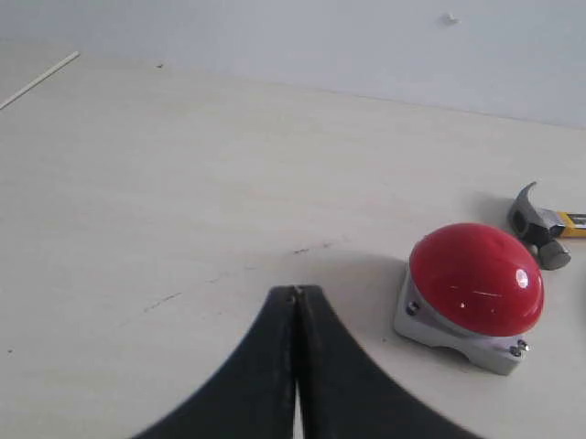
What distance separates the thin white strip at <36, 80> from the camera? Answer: roughly 59.0 centimetres
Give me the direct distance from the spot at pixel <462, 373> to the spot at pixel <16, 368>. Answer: roughly 28.1 centimetres
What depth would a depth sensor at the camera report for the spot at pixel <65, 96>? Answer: roughly 56.5 centimetres
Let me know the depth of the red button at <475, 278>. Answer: roughly 27.4 centimetres
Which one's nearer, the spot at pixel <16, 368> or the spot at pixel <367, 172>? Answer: the spot at pixel <16, 368>
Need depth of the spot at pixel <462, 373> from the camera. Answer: roughly 30.4 centimetres
